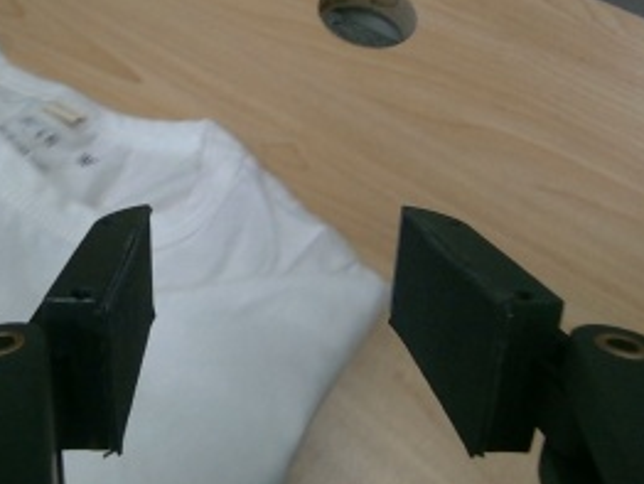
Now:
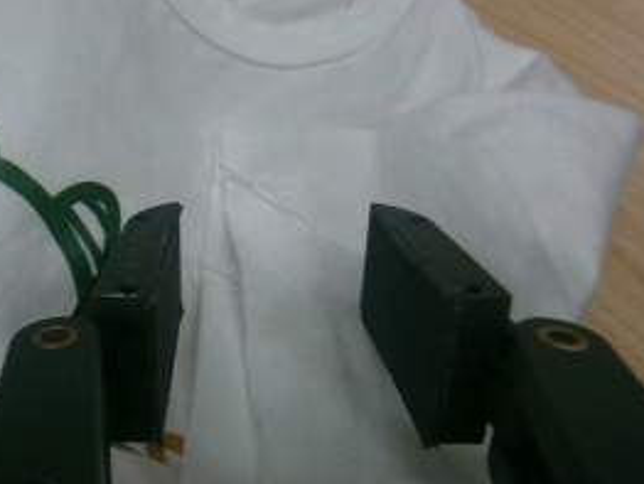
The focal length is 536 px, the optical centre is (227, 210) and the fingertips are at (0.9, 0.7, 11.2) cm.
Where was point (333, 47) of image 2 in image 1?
[172, 235]
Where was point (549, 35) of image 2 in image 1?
[352, 196]
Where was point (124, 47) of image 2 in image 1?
out of view
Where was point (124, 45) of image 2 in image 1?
out of view
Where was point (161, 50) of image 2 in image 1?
[30, 261]
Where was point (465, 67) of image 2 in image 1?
[264, 246]
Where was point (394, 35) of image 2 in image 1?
[214, 222]
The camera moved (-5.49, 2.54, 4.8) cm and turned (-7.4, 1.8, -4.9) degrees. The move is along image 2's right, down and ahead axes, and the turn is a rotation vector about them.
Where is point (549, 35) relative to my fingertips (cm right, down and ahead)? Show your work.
In image 1: (352, 196)
Lens distortion: small
With the camera's turn undone = (352, 196) rotated by (7.4, -1.8, 4.9) degrees = (339, 137)
Disparity in x = 339 − 549 = -210 px
Pixels from centre = 339 − 227 = 112 px
Depth = (focal length × move right − pixels from centre × move ahead) ÷ disparity = (536 × (-5.49) − 112 × 4.8) ÷ (-210) = (-2942.64 − 537.6) ÷ (-210) = -3480.24 ÷ (-210) = 16.6 cm
Right of the camera ≈ 10.1 cm
Down from the camera ≈ -5.5 cm
Offset = (right, down, depth) − fingertips = (10.1, -5.5, 16.6) − (0.9, 0.7, 11.2) = (9.2, -6.2, 5.4) cm
Between the fingers? no
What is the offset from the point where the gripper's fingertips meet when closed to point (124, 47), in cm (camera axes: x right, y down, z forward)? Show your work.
In image 1: out of view, so can't triangulate
Estimated depth ≈ 12.0 cm
Right of the camera = (x − centre x) × depth ÷ focal length = (124 − 227) × 12.0 ÷ 536 = -2.3 cm
Down from the camera = (y − centre y) × depth ÷ focal length = (47 − 210) × 12.0 ÷ 536 = -3.6 cm
Offset = (right, down, depth) − fingertips = (-2.3, -3.6, 12.0) − (0.9, 0.7, 11.2) = (-3.2, -4.3, 0.8) cm
Between the fingers? no
